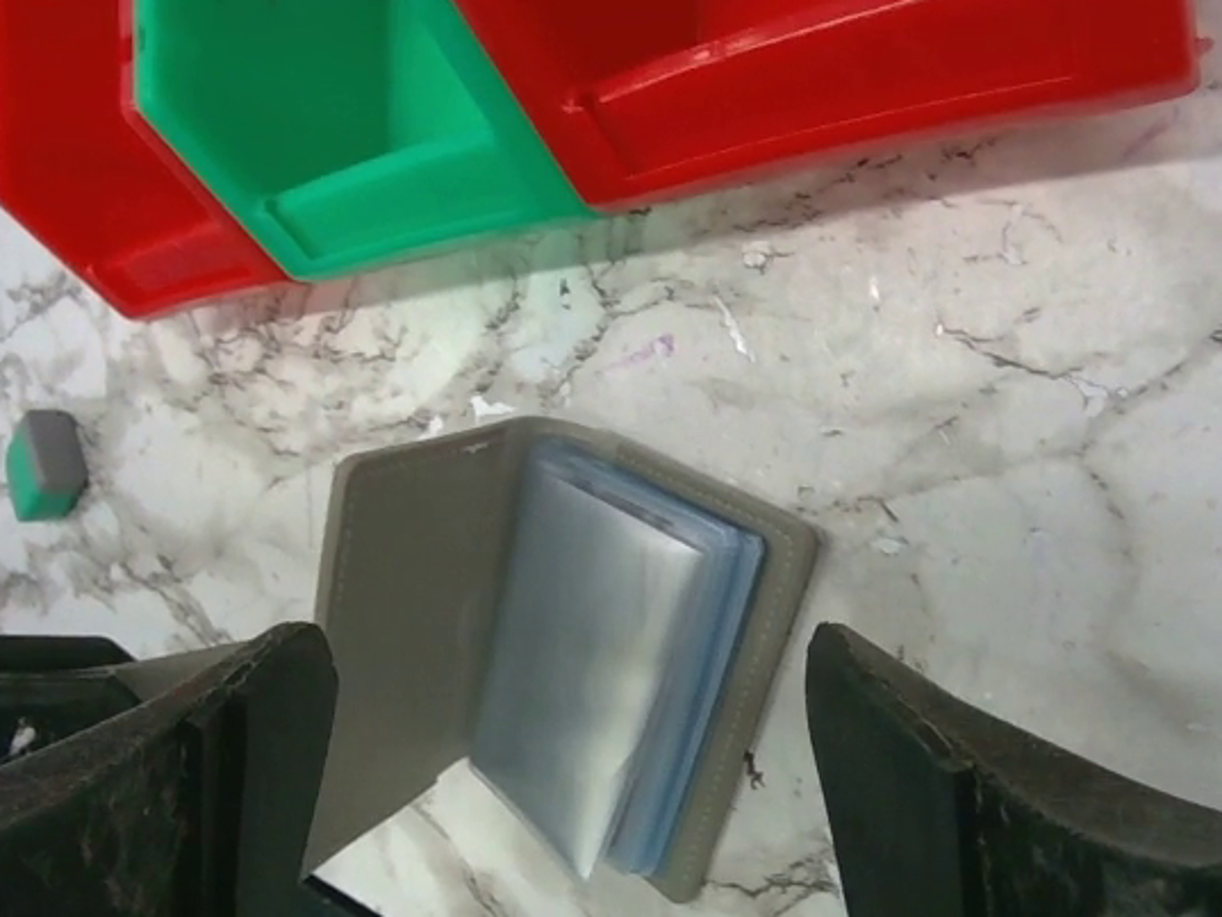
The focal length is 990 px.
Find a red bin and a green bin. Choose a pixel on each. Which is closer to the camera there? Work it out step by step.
Red bin: at (697, 78), depth ≈ 18.4 cm
Green bin: at (321, 94), depth ≈ 29.5 cm
Comparison: 18.4 < 29.5
Closer: red bin
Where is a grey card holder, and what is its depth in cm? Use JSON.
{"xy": [422, 510], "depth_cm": 22.1}
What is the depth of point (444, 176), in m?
0.239
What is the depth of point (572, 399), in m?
0.270
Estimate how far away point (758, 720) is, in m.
0.235
